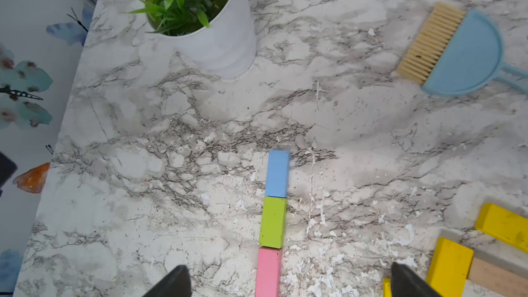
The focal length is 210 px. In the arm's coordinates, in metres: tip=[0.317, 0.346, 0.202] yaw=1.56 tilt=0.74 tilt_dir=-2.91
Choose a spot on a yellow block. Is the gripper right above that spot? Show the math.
Yellow block: pixel (450, 270)
Spot straight below the gripper: (317, 237)
Gap right in the image ≈ 0.144 m
Gap up in the image ≈ -0.026 m
Image right, in the arm's axes = (cos(yaw), sin(yaw)) = (cos(1.56), sin(1.56)) = (0.011, 1.000)
Image up, in the arm's axes = (-sin(yaw), cos(yaw)) = (-1.000, 0.011)
Move = gap right * image right + gap up * image up = 0.144 * (0.011, 1.000) + (-0.026) * (-1.000, 0.011) = (0.028, 0.144) m
Goal = tip + move = (0.317, 0.346) + (0.028, 0.144) = (0.345, 0.490) m
Distance to move = sqrt(0.028^2 + 0.144^2) = 0.147 m
Lined up (within 0.02 m)? 0.147 >= 0.02, so no
